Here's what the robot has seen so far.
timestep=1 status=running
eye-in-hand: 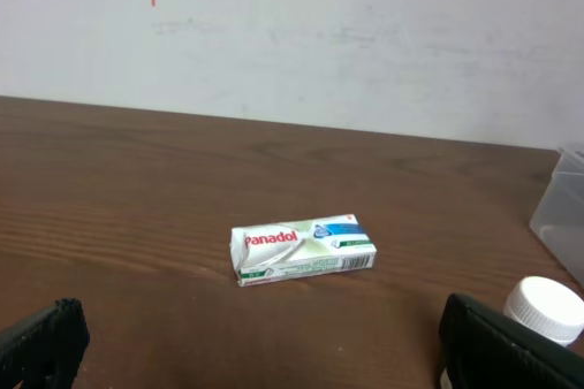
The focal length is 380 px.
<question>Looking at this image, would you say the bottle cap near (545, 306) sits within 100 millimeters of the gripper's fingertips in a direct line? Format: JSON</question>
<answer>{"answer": false}</answer>
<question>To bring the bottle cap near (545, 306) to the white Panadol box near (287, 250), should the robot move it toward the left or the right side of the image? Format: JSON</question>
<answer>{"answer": "left"}</answer>
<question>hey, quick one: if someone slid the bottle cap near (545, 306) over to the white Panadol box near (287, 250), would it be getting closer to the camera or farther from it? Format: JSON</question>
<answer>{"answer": "farther"}</answer>
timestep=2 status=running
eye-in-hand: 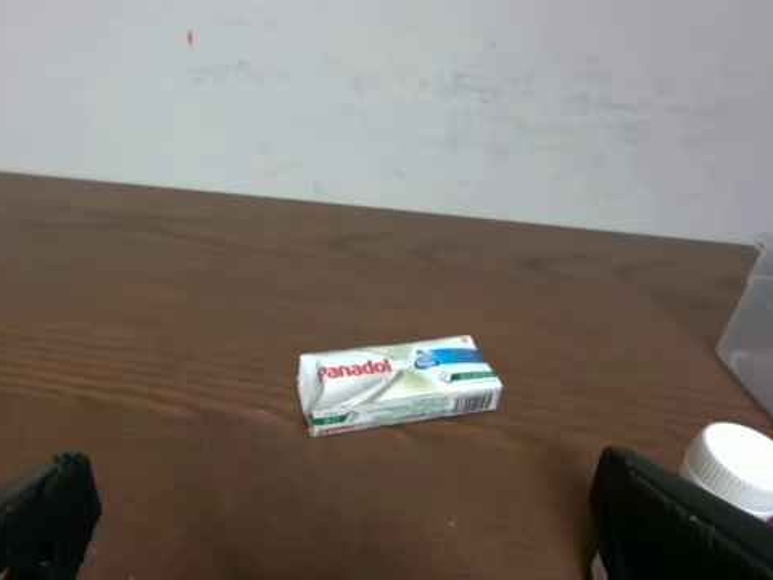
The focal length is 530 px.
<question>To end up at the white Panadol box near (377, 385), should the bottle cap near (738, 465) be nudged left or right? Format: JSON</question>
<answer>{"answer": "left"}</answer>
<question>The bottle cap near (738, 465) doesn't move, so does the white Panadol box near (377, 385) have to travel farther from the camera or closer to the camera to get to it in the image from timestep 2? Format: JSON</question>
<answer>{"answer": "closer"}</answer>
